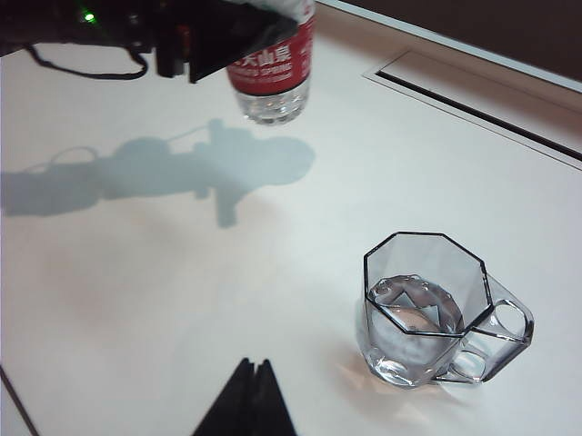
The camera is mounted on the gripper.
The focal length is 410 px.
Taking the top-left corner as the origin, which would have the minimum y pixel coordinate, the mug or the bottle at [269, 79]?
1) the bottle 2) the mug

1

If you nudge a selection box from the mug to the bottle at [269, 79] on this image using arrow keys, do you press right or left?
1) left 2) right

1

Would moving the bottle at [269, 79] leftward in the camera view bring it horizontally closer to the mug?
1) no 2) yes

1

